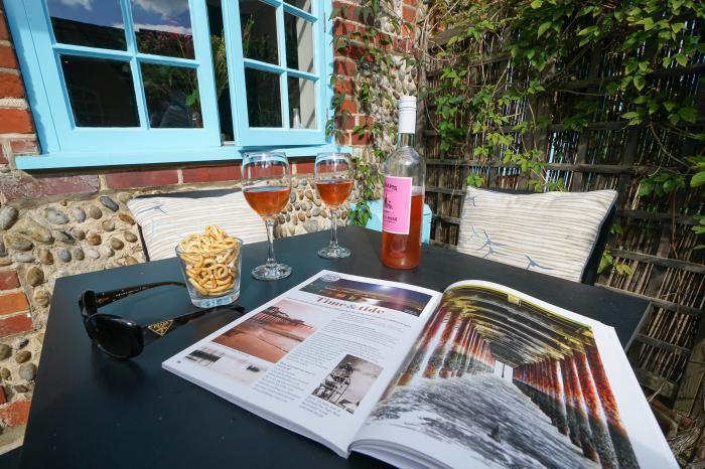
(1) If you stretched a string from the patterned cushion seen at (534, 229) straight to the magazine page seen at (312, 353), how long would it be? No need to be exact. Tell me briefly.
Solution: approx 663 mm
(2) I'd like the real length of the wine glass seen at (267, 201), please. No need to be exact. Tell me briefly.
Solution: Estimated 213 mm.
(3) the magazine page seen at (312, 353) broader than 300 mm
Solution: no
